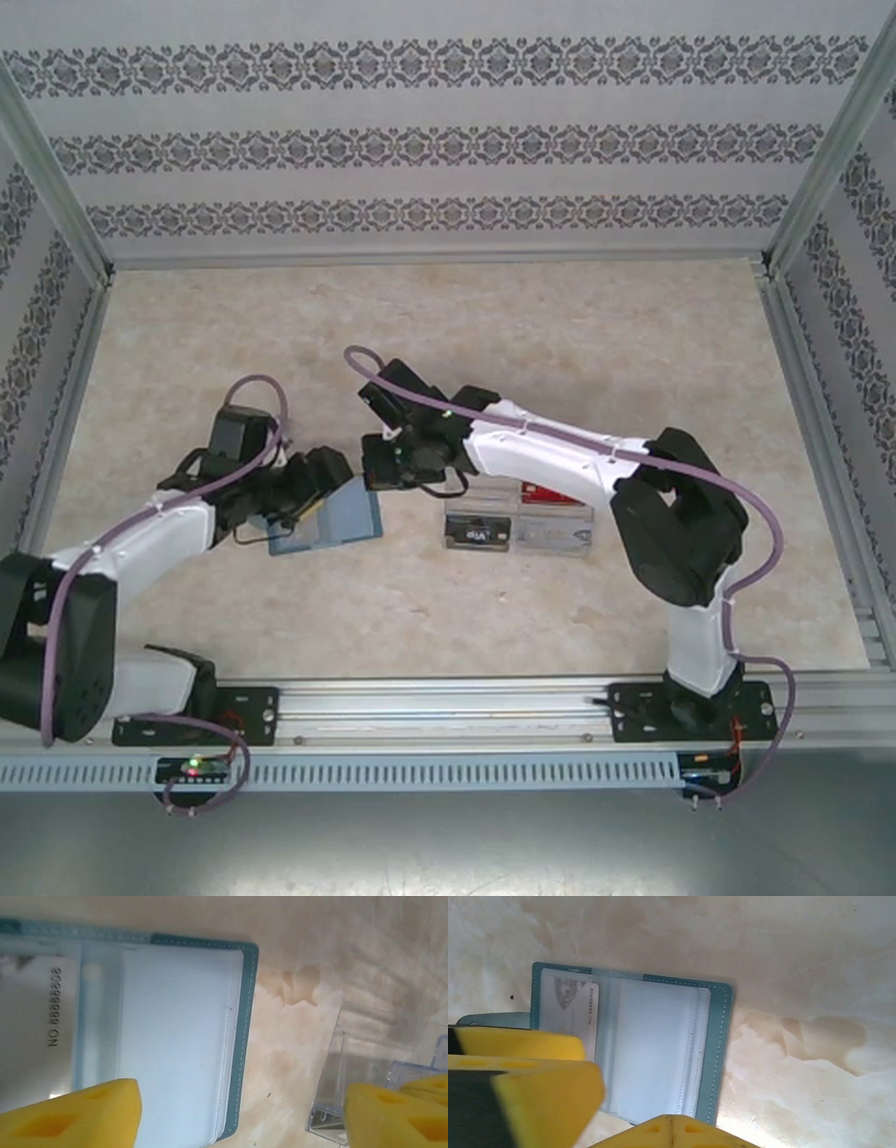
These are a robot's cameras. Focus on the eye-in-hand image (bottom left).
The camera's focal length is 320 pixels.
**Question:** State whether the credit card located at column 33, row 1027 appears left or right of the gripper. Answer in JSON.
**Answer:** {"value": "left"}

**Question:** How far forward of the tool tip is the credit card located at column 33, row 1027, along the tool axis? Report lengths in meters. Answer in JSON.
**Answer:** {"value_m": 0.011}

